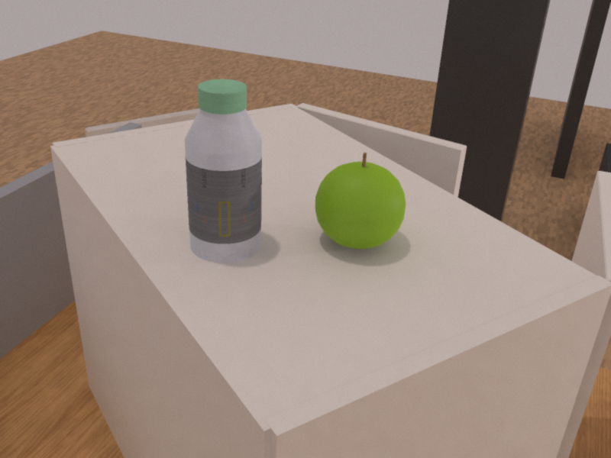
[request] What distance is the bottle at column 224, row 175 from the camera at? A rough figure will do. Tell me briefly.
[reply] Roughly 0.4 m.
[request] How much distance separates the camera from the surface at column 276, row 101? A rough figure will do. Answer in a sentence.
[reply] It's about 4.5 m away.
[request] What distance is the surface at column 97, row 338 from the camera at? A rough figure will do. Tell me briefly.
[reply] Looks like 0.6 m.
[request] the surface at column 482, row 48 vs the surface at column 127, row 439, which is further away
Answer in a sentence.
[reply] It's the surface at column 482, row 48.
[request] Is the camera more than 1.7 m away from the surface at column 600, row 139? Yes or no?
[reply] yes
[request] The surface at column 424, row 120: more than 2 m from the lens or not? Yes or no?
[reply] yes
